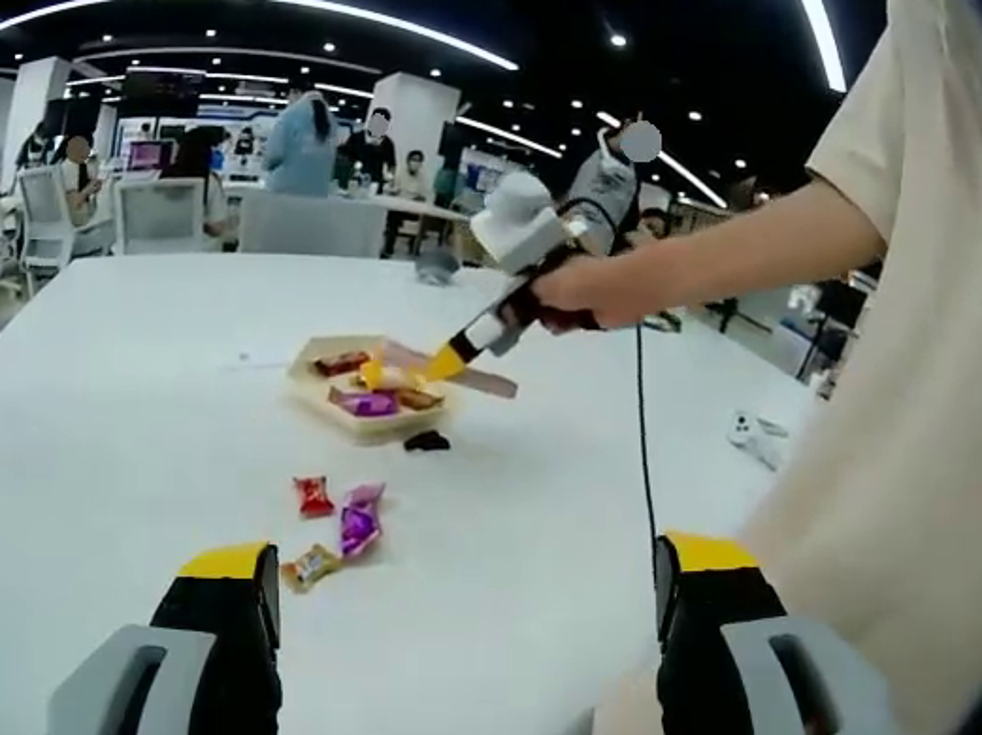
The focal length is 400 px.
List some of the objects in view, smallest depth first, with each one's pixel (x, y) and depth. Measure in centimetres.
purple wrapped candy: [360, 526]; 28.4 cm
red wrapped candy: [315, 502]; 30.8 cm
black object: [430, 440]; 42.9 cm
purple wrapped candy: [359, 404]; 43.3 cm
beige hexagonal tray: [308, 385]; 45.5 cm
white game controller: [764, 440]; 59.9 cm
gray bowl: [438, 266]; 101.5 cm
white office chair: [268, 221]; 102.6 cm
white office chair: [161, 215]; 133.8 cm
computer monitor: [155, 153]; 180.3 cm

